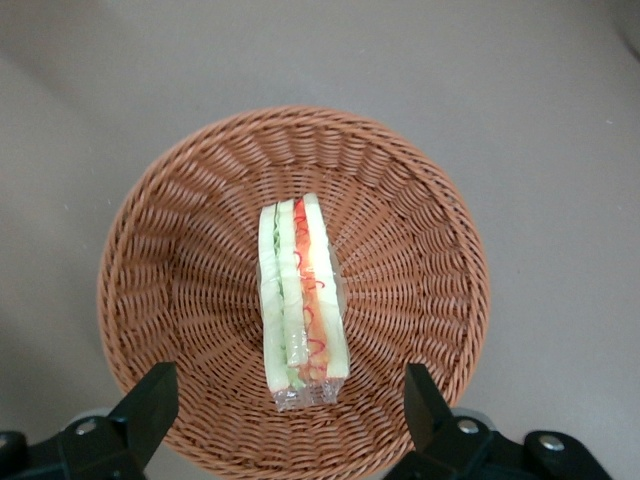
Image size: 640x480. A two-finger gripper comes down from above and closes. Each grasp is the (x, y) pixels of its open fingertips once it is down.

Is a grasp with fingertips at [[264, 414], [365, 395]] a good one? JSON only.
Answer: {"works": false, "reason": "slips"}

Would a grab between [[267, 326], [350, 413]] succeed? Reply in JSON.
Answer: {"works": false, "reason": "slips"}

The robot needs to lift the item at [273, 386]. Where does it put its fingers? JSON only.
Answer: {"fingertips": [[241, 326], [364, 301]]}

